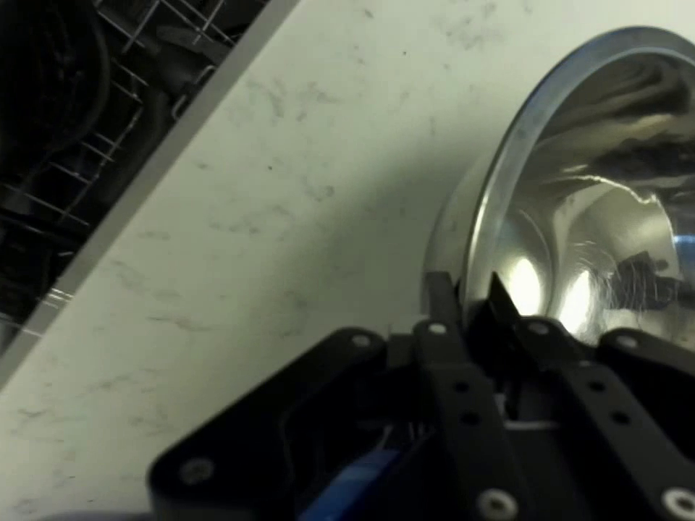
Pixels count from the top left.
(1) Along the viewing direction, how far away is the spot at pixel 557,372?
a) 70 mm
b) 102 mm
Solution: b) 102 mm
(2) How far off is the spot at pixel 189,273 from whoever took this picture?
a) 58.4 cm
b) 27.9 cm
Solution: b) 27.9 cm
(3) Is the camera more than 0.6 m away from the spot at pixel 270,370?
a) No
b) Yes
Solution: a) No
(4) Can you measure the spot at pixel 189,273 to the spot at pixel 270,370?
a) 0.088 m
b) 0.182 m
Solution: a) 0.088 m
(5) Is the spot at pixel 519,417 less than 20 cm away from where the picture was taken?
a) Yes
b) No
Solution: a) Yes
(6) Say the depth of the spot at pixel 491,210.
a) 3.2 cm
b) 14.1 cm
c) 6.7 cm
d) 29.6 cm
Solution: b) 14.1 cm
